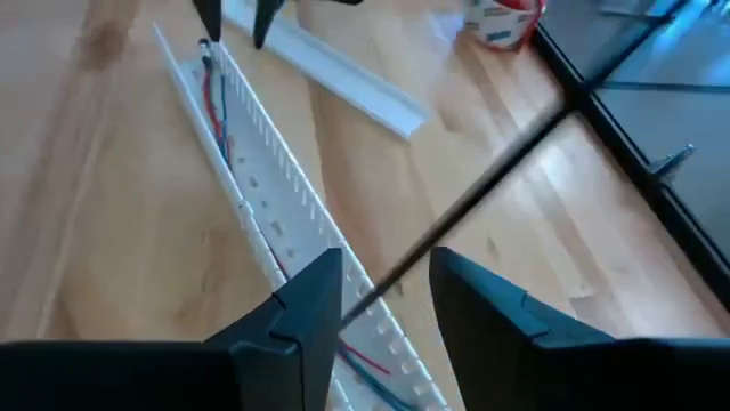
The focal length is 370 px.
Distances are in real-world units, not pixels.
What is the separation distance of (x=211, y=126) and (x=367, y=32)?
0.24m

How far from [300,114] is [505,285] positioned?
31.8 centimetres

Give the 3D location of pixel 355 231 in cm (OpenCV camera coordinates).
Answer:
(-0.8, 2.1, 29.9)

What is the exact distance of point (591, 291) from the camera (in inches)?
12.19

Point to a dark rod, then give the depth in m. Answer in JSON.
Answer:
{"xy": [479, 182], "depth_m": 0.356}

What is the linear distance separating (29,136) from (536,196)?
1.456 ft

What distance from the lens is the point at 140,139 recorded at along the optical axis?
1.025 ft

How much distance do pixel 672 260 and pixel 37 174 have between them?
0.55 meters

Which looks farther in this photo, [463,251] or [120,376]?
[463,251]

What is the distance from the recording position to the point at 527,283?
0.993 feet

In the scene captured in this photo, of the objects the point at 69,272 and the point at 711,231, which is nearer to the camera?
the point at 69,272

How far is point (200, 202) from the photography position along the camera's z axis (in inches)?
11.32

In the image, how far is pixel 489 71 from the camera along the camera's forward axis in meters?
0.46

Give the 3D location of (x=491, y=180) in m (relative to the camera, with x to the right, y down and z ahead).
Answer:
(0.123, -0.023, 0.360)

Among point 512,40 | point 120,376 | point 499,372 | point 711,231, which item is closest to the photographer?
point 120,376

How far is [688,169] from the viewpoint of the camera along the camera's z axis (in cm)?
40.3

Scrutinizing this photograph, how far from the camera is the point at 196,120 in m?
0.32

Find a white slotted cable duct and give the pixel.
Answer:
(268,195)

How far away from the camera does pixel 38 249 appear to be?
246 millimetres
